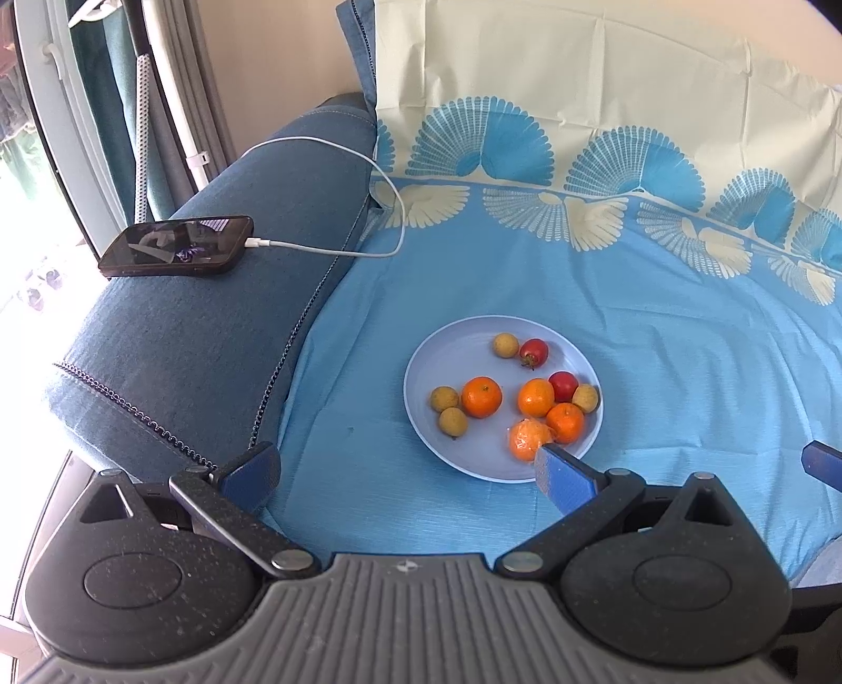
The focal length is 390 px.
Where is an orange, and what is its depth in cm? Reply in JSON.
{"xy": [480, 393], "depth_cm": 35.8}
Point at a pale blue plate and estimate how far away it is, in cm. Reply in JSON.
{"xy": [454, 354], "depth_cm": 41.7}
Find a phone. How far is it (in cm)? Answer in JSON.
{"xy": [185, 245], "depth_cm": 31.0}
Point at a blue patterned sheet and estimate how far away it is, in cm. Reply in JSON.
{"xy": [705, 321], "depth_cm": 44.0}
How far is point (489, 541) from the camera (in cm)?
29.3
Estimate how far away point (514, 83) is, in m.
0.537
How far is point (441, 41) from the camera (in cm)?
50.8
